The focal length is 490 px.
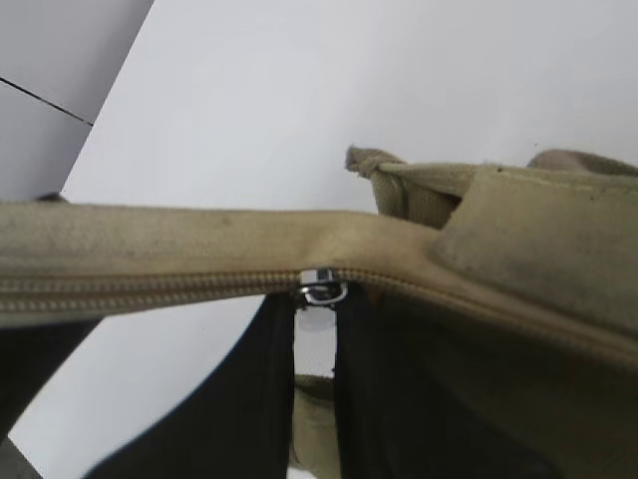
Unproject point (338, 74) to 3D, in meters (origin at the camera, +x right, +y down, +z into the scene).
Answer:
(0.014, -0.118, 0.391)

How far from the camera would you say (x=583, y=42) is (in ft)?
0.99

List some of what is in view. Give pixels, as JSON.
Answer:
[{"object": "zipper", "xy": [151, 290]}]

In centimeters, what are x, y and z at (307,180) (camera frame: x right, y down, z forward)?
(-1.1, -3.3, 38.3)

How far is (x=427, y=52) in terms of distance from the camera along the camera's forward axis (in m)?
0.35

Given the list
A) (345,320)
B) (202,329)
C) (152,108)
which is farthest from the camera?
(152,108)

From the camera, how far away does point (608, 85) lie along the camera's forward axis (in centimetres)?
28.8

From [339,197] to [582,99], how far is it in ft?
0.55

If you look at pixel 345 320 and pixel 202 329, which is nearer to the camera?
pixel 345 320

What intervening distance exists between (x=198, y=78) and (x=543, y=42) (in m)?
0.31

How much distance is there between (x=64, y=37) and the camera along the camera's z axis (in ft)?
1.86

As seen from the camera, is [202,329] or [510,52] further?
[202,329]

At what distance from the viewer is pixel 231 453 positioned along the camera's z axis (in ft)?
0.19

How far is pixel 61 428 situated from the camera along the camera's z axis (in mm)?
462

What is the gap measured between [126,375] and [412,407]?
420mm

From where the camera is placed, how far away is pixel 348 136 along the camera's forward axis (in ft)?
1.22

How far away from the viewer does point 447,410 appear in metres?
0.07

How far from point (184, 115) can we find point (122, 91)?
0.11 meters
